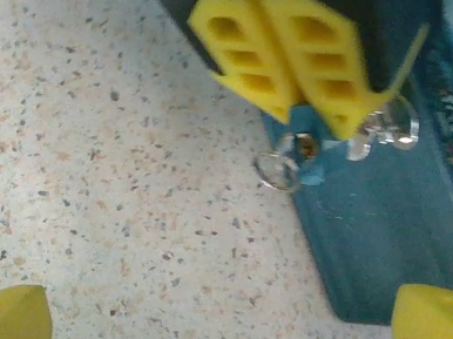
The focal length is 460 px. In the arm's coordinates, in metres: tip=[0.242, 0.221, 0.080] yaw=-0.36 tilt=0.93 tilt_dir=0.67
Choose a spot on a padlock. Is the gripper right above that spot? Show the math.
Padlock: pixel (297, 158)
Where the gripper would land: (92, 296)
Offset right in the image ~ 0.032 m
Offset up in the image ~ 0.038 m
Image right, in the arm's axes = (cos(yaw), sin(yaw)) = (cos(-0.36), sin(-0.36)) = (0.936, -0.352)
Image up, in the arm's axes = (-sin(yaw), cos(yaw)) = (0.352, 0.936)
Move = offset right * image right + offset up * image up = 0.032 * (0.936, -0.352) + 0.038 * (0.352, 0.936) = (0.043, 0.024) m
New position = tip + move = (0.242, 0.221) + (0.043, 0.024) = (0.285, 0.245) m
Distance to move = sqrt(0.043**2 + 0.024**2) = 0.049 m
Lined up (within 0.02 m)? 0.049 >= 0.02, so no
